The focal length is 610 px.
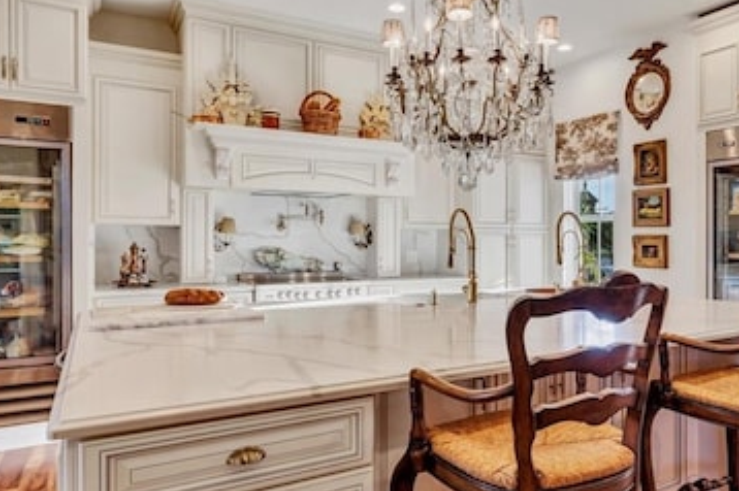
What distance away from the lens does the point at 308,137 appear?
461 cm

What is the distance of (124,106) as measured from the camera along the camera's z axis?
14.6ft

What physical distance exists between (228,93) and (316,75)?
770 millimetres

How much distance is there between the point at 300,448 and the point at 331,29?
3.98 metres

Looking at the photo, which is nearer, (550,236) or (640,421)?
(640,421)

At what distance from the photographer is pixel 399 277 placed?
5.14 meters

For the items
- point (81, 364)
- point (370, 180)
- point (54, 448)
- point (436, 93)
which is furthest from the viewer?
point (370, 180)

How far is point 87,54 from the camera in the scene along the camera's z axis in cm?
401

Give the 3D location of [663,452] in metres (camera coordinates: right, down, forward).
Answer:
(1.21, 0.85, 2.36)

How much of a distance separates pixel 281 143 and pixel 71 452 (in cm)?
348

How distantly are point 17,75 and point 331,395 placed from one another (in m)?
3.31

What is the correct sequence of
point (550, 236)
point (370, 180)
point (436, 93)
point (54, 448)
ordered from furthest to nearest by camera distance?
point (550, 236) > point (370, 180) > point (54, 448) > point (436, 93)

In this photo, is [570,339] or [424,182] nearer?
[570,339]

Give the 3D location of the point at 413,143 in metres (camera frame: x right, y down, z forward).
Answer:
(0.22, -0.48, 2.84)

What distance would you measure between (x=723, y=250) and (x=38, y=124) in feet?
14.9

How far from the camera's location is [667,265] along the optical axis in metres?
4.49

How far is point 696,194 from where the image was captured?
420cm

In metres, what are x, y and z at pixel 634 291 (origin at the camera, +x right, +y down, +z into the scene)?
(0.59, 0.10, 1.28)

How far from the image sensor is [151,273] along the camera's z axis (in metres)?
4.82

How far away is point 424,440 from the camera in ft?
5.10

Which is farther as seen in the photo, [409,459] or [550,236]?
[550,236]

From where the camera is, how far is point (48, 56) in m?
3.86

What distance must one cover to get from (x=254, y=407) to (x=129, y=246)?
12.2 ft
